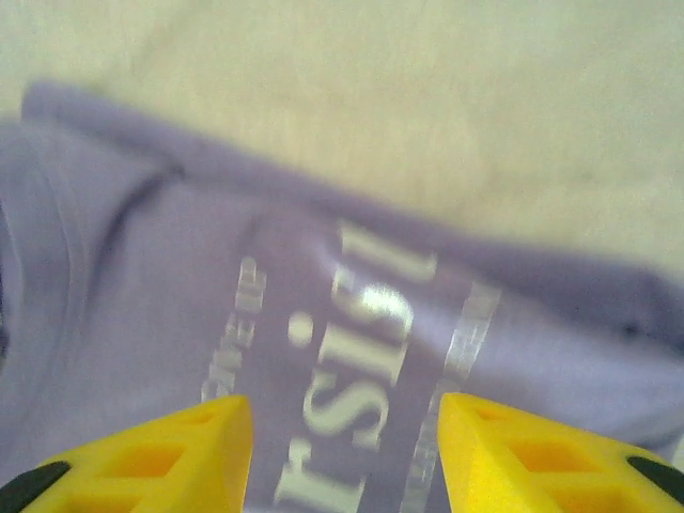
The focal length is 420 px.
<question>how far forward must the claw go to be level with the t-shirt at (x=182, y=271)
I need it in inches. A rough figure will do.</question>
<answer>3 inches.</answer>
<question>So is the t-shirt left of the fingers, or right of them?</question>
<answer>Left.</answer>
